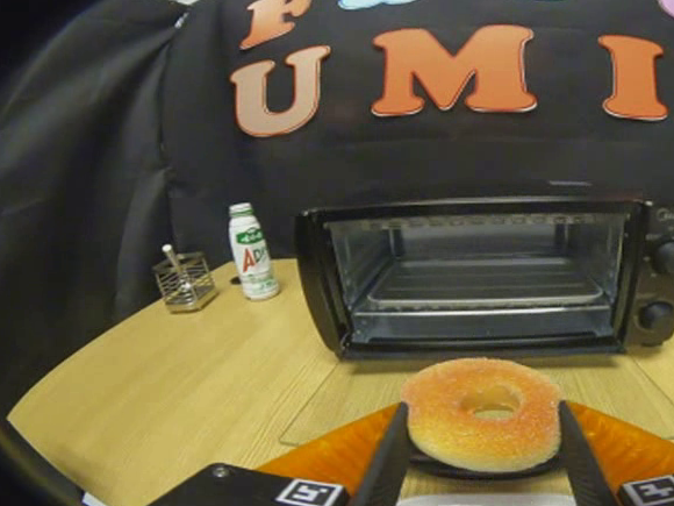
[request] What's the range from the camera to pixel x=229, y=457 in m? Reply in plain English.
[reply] From the lens, pixel x=229, y=457 is about 0.28 m away.
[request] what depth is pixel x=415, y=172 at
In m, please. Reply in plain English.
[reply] Pixel x=415, y=172 appears at a camera distance of 0.92 m.
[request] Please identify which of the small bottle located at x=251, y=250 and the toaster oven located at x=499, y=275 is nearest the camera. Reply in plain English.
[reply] Of the small bottle located at x=251, y=250 and the toaster oven located at x=499, y=275, the shallower in depth is the toaster oven.
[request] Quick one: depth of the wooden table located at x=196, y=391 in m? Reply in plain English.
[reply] The range from the camera to the wooden table located at x=196, y=391 is 0.39 m.
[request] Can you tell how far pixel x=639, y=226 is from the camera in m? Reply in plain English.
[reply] Pixel x=639, y=226 sits 0.24 m from the camera.
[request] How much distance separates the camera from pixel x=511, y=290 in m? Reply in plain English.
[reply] From the lens, pixel x=511, y=290 is about 0.36 m away.
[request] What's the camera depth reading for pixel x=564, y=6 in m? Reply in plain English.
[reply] In this image, the depth of pixel x=564, y=6 is roughly 0.63 m.
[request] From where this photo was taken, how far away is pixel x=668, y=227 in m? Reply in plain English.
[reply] The camera is separated from pixel x=668, y=227 by 0.22 m.
